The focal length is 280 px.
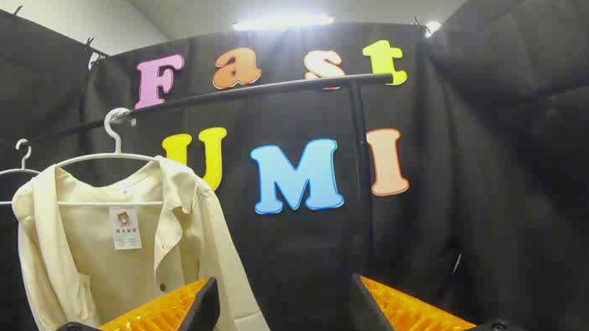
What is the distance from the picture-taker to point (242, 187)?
3.372 feet

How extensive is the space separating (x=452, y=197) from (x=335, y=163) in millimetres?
511

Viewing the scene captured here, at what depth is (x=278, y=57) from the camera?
3.682 feet

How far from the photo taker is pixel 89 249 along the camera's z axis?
361 millimetres

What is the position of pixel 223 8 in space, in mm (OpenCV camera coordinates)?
(-678, -1745, 2140)

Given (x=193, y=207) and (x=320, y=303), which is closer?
(x=193, y=207)

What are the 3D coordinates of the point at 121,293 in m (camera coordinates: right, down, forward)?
(-0.338, 0.287, 0.392)

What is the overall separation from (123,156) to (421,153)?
1021 millimetres

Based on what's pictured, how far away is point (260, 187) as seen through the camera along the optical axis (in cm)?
102.8

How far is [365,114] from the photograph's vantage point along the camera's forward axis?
3.507 feet

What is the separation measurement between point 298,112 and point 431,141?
562 millimetres

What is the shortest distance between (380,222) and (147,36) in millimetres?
2821

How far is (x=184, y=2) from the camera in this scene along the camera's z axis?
1.960 metres

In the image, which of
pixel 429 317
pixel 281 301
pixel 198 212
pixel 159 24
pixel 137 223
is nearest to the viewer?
pixel 429 317

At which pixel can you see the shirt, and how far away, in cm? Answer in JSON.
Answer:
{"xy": [121, 253], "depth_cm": 39.6}

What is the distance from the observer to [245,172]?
1038 mm

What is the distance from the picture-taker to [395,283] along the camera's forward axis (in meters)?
0.977

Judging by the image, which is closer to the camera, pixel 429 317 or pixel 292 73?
pixel 429 317
